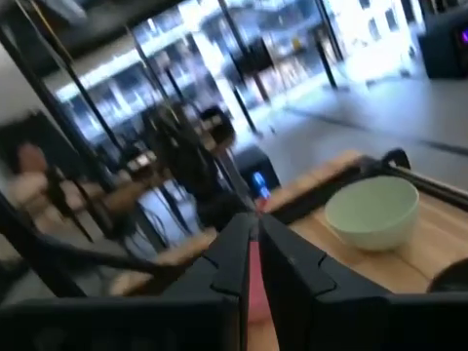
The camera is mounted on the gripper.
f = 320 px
Measured across, the mint bowl near (371,212) comes to 145 mm.
From where the picture was taken, the mint bowl near (371,212) is about 575 mm away.
